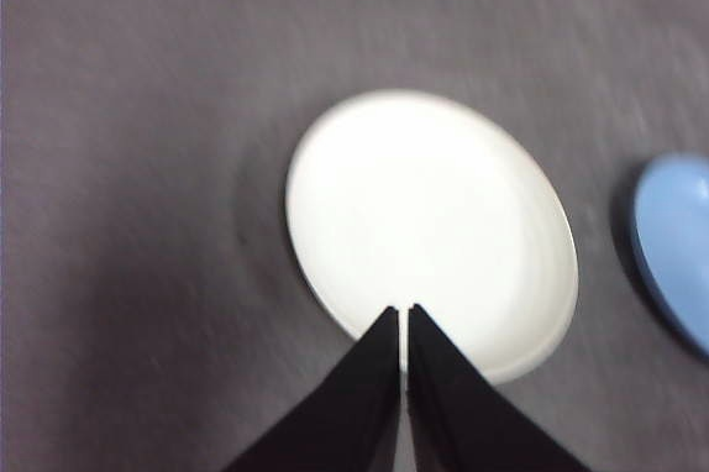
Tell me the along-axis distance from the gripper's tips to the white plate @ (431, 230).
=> ~0.240 meters
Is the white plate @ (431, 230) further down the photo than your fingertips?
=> no
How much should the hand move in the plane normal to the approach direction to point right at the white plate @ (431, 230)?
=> 0.017 meters to the right, 0.089 meters down
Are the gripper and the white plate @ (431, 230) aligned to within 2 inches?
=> no
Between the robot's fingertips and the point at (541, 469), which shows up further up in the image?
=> the robot's fingertips
